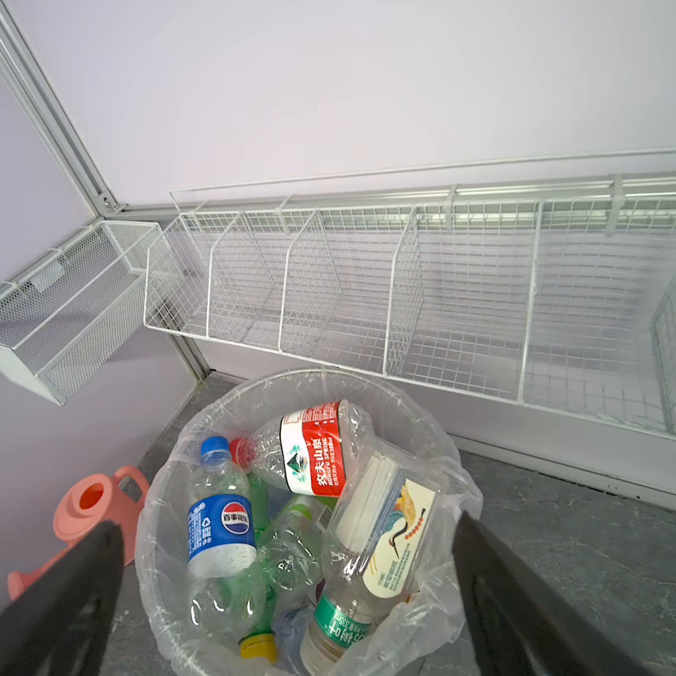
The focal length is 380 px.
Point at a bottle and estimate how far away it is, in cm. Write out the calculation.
Location: (298, 452)
Edges: (279, 487), (323, 404)
Span in pixels = √((323 − 279)² + (487 − 404)²) = 94 px
Actual span ≈ 8.7 cm
Depth = focal length × actual span / span in pixels = 380 × 8.7 / 94 = 35.2 cm
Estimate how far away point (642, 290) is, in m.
0.335
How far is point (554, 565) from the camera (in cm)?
46.4
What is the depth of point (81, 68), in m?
0.497
